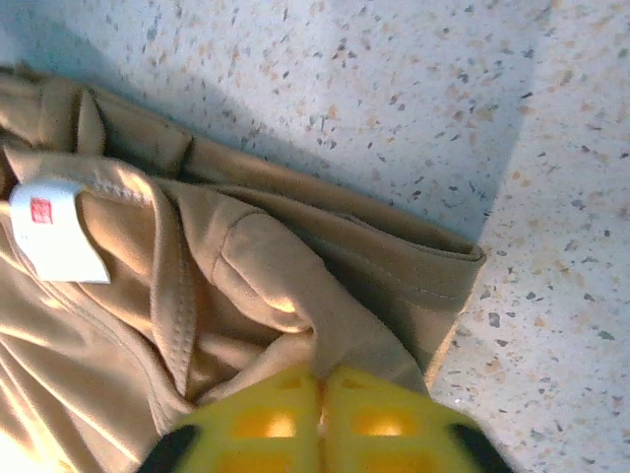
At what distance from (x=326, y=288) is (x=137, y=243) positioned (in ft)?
0.196

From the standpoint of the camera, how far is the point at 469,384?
0.124 m

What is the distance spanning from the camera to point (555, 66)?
3.72 inches

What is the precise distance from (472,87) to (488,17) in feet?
0.056

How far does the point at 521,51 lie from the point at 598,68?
18mm

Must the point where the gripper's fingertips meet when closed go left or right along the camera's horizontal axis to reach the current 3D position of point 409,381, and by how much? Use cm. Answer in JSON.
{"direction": "right", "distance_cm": 2.4}

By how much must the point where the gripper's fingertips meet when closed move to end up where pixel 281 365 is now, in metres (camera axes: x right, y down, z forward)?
(-0.011, -0.002, 0.008)

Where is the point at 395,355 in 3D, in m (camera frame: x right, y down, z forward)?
(0.021, 0.031, 0.103)

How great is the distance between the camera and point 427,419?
64 mm

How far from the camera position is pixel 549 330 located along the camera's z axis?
11.0 centimetres

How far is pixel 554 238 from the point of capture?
0.104 meters

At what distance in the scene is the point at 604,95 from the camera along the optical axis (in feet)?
0.302

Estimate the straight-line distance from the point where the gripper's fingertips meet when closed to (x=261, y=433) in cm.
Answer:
2.4

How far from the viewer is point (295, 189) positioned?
0.125 m

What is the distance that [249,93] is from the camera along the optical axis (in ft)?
0.426

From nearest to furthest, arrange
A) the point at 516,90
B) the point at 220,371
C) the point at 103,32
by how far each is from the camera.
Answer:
the point at 516,90 → the point at 220,371 → the point at 103,32

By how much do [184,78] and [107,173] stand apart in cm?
4.8

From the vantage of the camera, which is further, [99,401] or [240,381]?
[99,401]

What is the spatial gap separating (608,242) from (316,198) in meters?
0.081

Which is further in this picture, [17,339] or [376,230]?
[17,339]

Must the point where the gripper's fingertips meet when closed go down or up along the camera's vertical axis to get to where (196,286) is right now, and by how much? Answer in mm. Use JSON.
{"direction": "up", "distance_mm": 21}

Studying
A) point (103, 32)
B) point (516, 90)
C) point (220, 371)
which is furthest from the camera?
point (103, 32)

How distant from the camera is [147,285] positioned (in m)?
0.124

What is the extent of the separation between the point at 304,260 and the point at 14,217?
0.091m

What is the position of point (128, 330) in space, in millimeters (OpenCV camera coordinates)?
(-64, 31, 131)

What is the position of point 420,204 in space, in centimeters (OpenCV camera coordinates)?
(3.1, -1.1, 11.6)
